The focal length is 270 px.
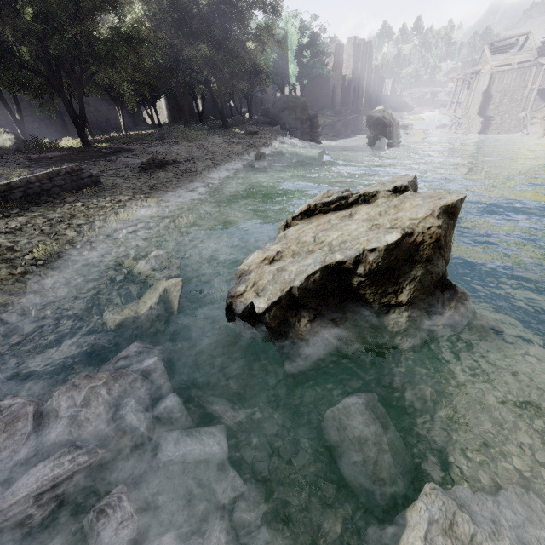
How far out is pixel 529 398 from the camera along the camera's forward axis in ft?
12.4

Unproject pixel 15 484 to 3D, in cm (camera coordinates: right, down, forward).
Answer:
(-234, 193, 249)

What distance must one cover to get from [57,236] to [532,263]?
10.8 metres

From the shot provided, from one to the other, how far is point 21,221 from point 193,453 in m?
6.92

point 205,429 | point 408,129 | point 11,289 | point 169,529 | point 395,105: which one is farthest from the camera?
point 395,105

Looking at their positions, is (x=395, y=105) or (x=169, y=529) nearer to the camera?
(x=169, y=529)

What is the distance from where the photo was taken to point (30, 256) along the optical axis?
5.30 meters

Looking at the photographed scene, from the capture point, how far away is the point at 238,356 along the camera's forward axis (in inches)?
171

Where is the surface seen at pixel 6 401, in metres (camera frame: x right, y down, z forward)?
(-2.90, 1.41, 2.97)

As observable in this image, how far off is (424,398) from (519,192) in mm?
12600

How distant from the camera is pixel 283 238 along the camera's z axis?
450 centimetres

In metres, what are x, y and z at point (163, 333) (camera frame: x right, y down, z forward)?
(-1.84, 1.03, 4.59)

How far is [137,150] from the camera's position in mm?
13141

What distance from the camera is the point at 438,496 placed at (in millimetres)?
2297

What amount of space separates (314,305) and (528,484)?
2985 mm

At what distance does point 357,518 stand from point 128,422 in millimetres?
2613

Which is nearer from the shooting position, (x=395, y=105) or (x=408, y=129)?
(x=408, y=129)

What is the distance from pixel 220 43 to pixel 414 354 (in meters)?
25.1

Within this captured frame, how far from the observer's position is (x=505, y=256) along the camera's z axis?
7.07 meters

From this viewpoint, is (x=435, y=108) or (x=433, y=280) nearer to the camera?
(x=433, y=280)

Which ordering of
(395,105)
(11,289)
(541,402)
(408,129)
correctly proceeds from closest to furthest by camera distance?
1. (541,402)
2. (11,289)
3. (408,129)
4. (395,105)

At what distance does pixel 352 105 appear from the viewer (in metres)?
61.5

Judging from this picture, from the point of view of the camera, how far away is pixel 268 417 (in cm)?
376
